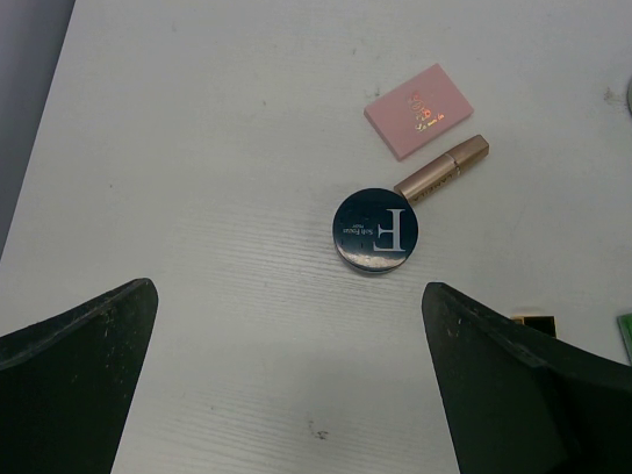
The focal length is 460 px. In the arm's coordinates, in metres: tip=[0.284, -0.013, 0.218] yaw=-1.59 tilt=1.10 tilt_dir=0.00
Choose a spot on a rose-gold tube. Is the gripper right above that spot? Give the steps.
Rose-gold tube: at (461, 158)
Going straight down, the gripper lands at: (308, 319)
Gap right in the image ≈ 0.118 m
Gap up in the image ≈ 0.120 m
Image right, in the arm's axes = (cos(yaw), sin(yaw)) = (cos(-1.59), sin(-1.59)) = (-0.019, -1.000)
Image up, in the arm's axes = (-sin(yaw), cos(yaw)) = (1.000, -0.019)
Move = gap right * image right + gap up * image up = 0.118 * (-0.019, -1.000) + 0.120 * (1.000, -0.019) = (0.118, -0.120) m
Target = tip + move = (0.284, -0.013) + (0.118, -0.120) = (0.402, -0.133) m
Distance to move = sqrt(0.118^2 + (-0.120)^2) = 0.168 m
Lined up (within 0.02 m)? 0.168 >= 0.02, so no
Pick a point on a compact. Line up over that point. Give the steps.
Compact: at (375, 225)
Going straight down, the gripper lands at: (308, 319)
Gap right in the image ≈ 0.050 m
Gap up in the image ≈ 0.066 m
Image right, in the arm's axes = (cos(yaw), sin(yaw)) = (cos(-1.59), sin(-1.59)) = (-0.019, -1.000)
Image up, in the arm's axes = (-sin(yaw), cos(yaw)) = (1.000, -0.019)
Move = gap right * image right + gap up * image up = 0.050 * (-0.019, -1.000) + 0.066 * (1.000, -0.019) = (0.065, -0.051) m
Target = tip + move = (0.284, -0.013) + (0.065, -0.051) = (0.349, -0.064) m
Distance to move = sqrt(0.065^2 + (-0.051)^2) = 0.083 m
Lined up already (within 0.02 m)? 0.083 >= 0.02, so no
